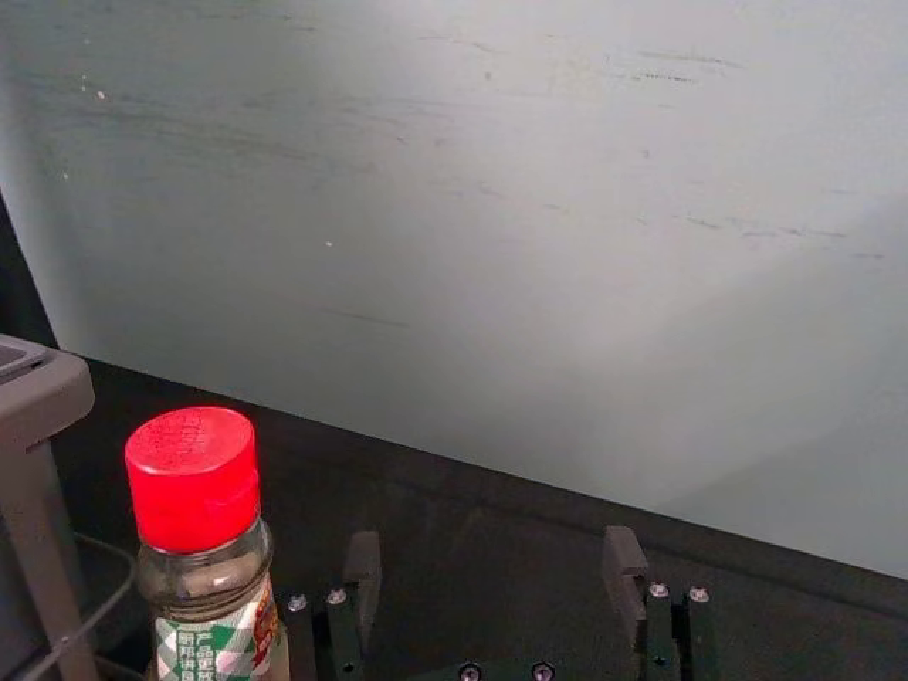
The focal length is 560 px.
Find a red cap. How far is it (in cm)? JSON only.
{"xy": [190, 457], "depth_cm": 13.1}
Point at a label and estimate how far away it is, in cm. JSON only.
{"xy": [224, 649], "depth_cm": 15.3}
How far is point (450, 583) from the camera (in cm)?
30.2
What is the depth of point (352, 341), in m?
0.741
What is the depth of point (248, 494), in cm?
13.9
